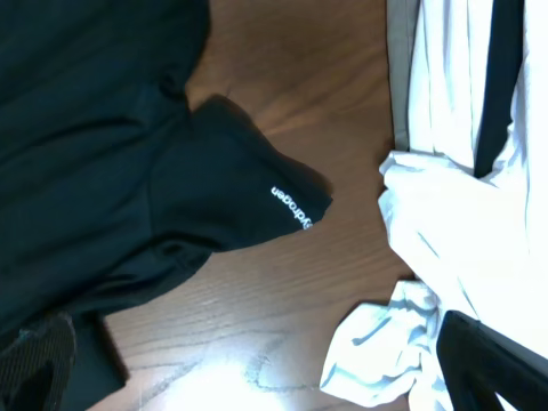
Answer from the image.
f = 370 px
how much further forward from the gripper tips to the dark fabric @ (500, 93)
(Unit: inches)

About 9.9 in

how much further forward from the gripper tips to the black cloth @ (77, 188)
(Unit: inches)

About 9.9 in

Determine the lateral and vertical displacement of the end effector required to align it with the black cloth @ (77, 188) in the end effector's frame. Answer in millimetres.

170 mm to the left; 61 mm down

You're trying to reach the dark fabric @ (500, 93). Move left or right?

Right

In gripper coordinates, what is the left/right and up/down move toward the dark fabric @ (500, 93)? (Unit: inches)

8.1 in to the right; 1.1 in up

